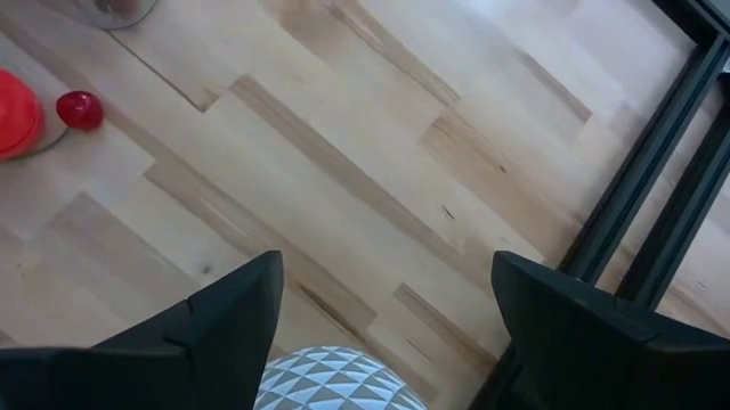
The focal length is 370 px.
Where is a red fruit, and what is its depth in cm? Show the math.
Position in the image: (80, 109)
Edges: (79, 91), (79, 129)
Size in the image = 129 - 91 = 38 px
Physical size ~ 2.3 cm
Depth = focal length * physical size / size in the image = 370 * 2.3 / 38 = 22.4 cm
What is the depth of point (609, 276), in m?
0.30
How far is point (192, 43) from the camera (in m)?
0.26
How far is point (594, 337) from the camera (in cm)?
6.9
